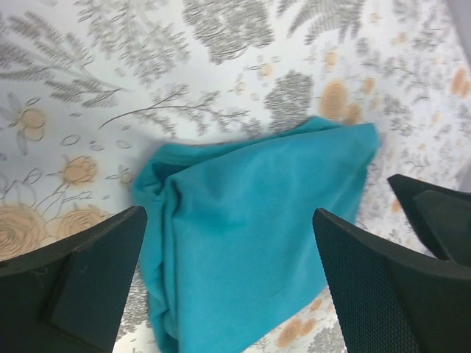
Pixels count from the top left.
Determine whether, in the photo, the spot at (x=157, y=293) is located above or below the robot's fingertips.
below
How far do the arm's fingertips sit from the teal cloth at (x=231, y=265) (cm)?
10.6 centimetres
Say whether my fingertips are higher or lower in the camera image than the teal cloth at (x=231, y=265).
higher
